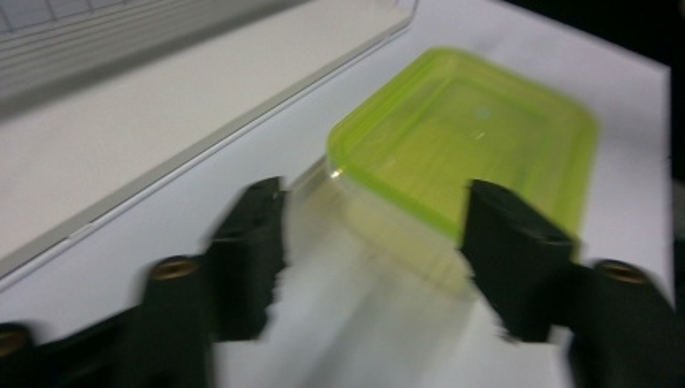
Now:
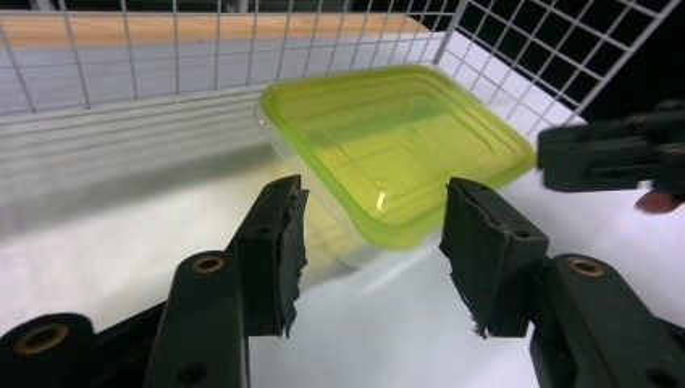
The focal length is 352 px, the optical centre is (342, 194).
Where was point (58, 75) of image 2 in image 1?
out of view
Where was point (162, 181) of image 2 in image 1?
[15, 108]
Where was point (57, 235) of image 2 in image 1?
out of view
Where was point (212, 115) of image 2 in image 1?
[59, 44]
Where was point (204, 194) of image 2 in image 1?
[66, 110]
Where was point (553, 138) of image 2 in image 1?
moved
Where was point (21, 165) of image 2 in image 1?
out of view
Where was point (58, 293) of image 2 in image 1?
out of view
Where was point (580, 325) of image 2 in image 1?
on the gripper
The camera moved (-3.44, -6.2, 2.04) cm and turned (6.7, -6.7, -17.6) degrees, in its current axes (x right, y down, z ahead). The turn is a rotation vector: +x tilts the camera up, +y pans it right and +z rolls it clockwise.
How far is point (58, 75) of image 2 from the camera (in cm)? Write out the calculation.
Match in image 1: out of view, so can't triangulate
Depth by eye ≈ 21.9 cm
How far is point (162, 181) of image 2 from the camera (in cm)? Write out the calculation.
Match in image 1: (15, 108)
Lens distortion: small
With the camera's turn undone = (15, 108) rotated by (-6.7, 6.7, 17.6) degrees = (122, 78)
Disparity in y = 78 − 181 = -103 px
Pixels from centre = 78 − 194 = -116 px
Depth = (focal length × move down − pixels from centre × move ahead) / disparity = (352 × (-6.2) − (-116) × 2.04) / (-103) = (-2182.4 − (-236.64)) / (-103) = -1945.76 / (-103) = 18.9 cm
